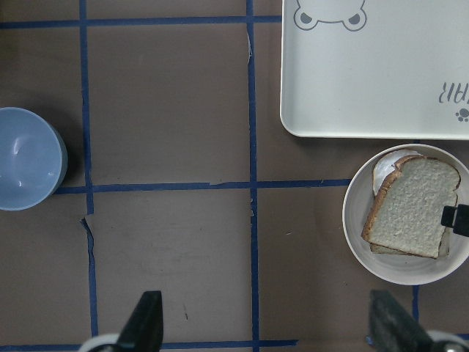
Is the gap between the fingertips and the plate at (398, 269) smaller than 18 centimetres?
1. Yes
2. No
2
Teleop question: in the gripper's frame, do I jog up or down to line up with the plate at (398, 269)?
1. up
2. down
2
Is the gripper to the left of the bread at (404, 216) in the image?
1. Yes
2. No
1
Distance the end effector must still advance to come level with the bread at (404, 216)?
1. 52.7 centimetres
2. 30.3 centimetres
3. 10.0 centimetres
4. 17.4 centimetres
2
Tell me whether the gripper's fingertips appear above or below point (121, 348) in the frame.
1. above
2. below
1
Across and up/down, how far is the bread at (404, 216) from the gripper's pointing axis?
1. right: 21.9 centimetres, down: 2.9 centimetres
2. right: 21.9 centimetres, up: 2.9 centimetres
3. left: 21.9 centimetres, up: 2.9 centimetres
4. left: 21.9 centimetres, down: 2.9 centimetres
1
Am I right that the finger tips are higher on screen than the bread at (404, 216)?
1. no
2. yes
1
